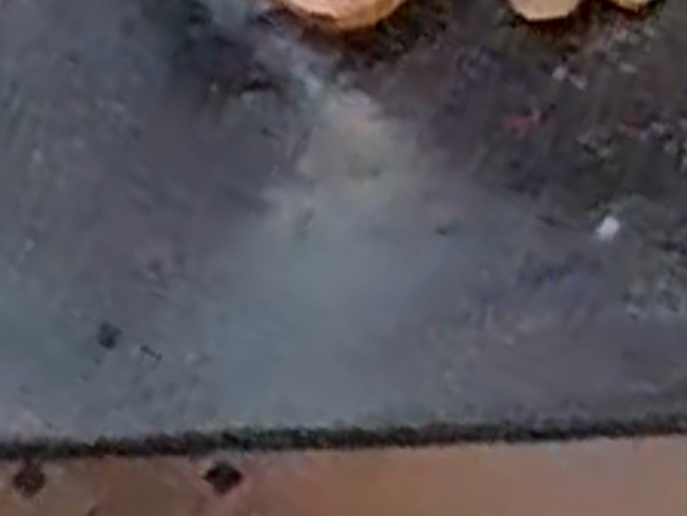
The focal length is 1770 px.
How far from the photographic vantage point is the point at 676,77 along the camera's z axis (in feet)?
1.704

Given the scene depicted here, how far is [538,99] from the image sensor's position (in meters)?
0.521

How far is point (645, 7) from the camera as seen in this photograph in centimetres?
52.7

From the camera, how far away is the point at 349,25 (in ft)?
1.716

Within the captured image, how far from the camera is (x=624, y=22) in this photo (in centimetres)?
52.6

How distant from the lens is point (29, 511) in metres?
1.266

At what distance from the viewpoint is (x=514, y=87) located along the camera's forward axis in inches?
20.57

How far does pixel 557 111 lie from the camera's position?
1.703ft
